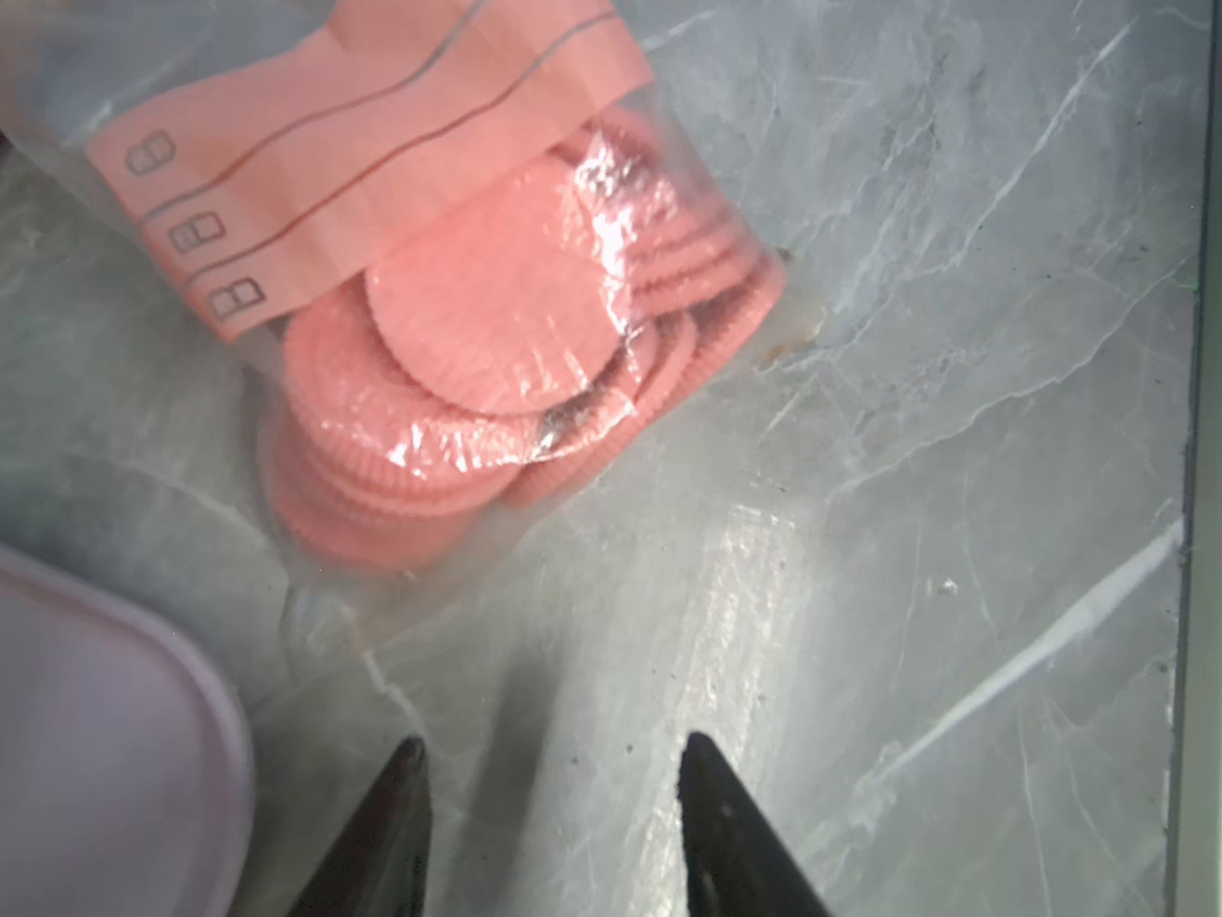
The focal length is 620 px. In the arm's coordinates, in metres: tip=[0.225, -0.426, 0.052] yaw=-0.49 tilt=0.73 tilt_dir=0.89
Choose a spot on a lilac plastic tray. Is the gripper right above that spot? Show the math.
Lilac plastic tray: pixel (19, 831)
Where the gripper would land: (532, 720)
Offset right in the image ≈ -0.090 m
Offset up in the image ≈ -0.013 m
Image right, in the arm's axes = (cos(yaw), sin(yaw)) = (cos(-0.49), sin(-0.49)) = (0.882, -0.471)
Image up, in the arm's axes = (-sin(yaw), cos(yaw)) = (0.471, 0.882)
Move = offset right × image right + offset up × image up = -0.090 × (0.882, -0.471) + (-0.013) × (0.471, 0.882) = (-0.086, 0.031) m
Target = tip + move = (0.225, -0.426) + (-0.086, 0.031) = (0.139, -0.395) m
Length of the move = √((-0.086)² + 0.031²) = 0.091 m
Lined up (within 0.02 m)? 0.091 ≥ 0.02, so no
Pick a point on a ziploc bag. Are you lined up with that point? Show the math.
Ziploc bag: pixel (328, 72)
Where the gripper would land: (532, 720)
Offset right in the image ≈ -0.039 m
Offset up in the image ≈ 0.099 m
Image right, in the arm's axes = (cos(yaw), sin(yaw)) = (cos(-0.49), sin(-0.49)) = (0.882, -0.471)
Image up, in the arm's axes = (-sin(yaw), cos(yaw)) = (0.471, 0.882)
Move = offset right × image right + offset up × image up = -0.039 × (0.882, -0.471) + 0.099 × (0.471, 0.882) = (0.012, 0.106) m
Target = tip + move = (0.225, -0.426) + (0.012, 0.106) = (0.237, -0.320) m
Length of the move = √(0.012² + 0.106²) = 0.107 m
Lined up (within 0.02 m)? 0.107 ≥ 0.02, so no
